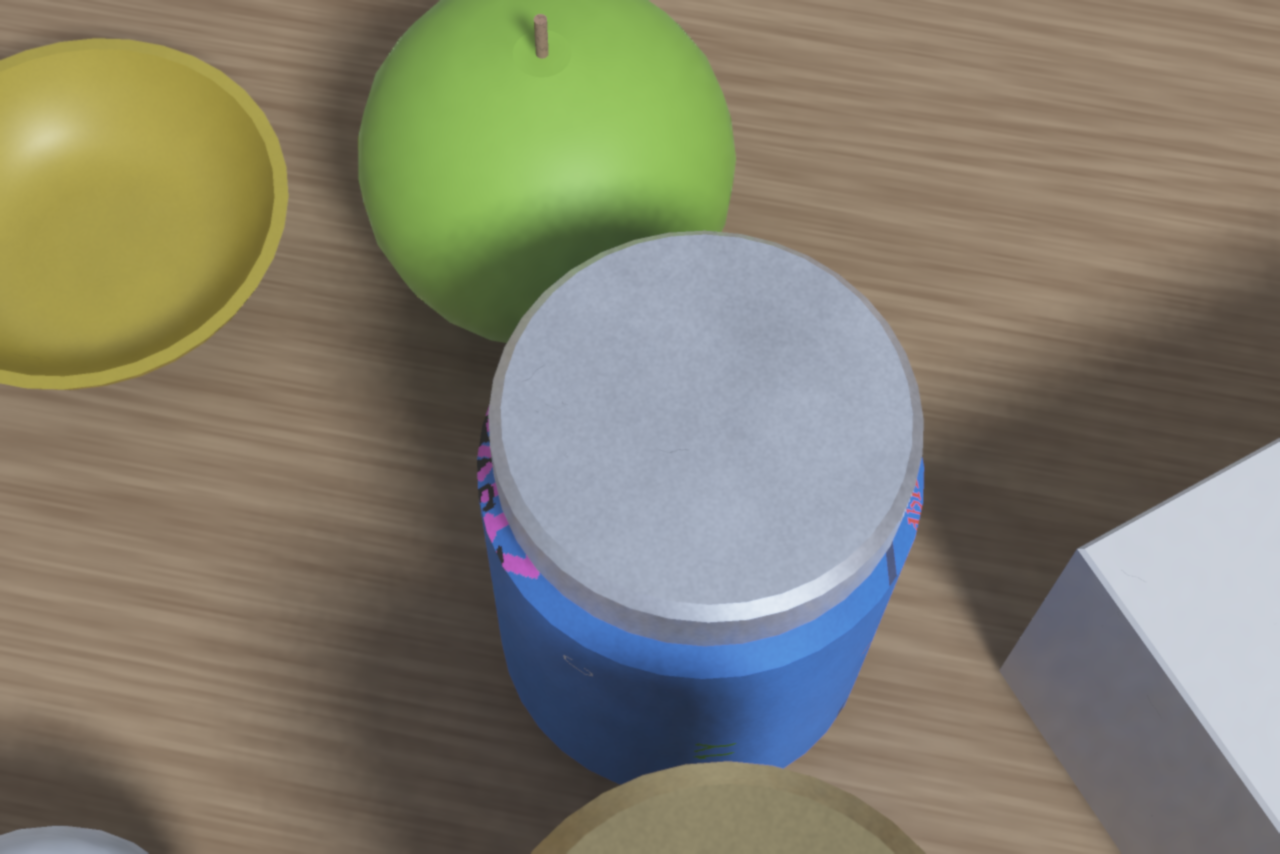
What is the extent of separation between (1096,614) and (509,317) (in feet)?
0.418

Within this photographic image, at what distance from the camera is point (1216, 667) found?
293 millimetres

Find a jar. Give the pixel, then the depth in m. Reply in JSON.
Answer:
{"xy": [696, 500], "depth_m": 0.270}

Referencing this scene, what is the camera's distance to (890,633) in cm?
36.6

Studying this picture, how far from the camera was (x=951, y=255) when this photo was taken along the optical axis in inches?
15.99

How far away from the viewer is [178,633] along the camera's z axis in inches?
14.31

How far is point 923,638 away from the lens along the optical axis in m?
0.366

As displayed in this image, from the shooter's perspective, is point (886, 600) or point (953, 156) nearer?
point (886, 600)

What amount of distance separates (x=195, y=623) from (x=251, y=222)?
0.090m

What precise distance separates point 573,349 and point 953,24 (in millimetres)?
198

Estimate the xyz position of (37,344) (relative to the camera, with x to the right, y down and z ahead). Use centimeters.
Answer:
(-13.1, -1.8, 38.6)

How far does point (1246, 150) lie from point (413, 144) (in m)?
0.203

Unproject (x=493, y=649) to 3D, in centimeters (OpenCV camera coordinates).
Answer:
(-3.0, 4.6, 36.3)

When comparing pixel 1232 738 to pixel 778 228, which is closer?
pixel 1232 738

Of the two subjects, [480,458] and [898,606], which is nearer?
[480,458]

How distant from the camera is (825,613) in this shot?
0.917ft

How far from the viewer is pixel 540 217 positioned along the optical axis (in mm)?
337

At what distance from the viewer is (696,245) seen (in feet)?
0.949
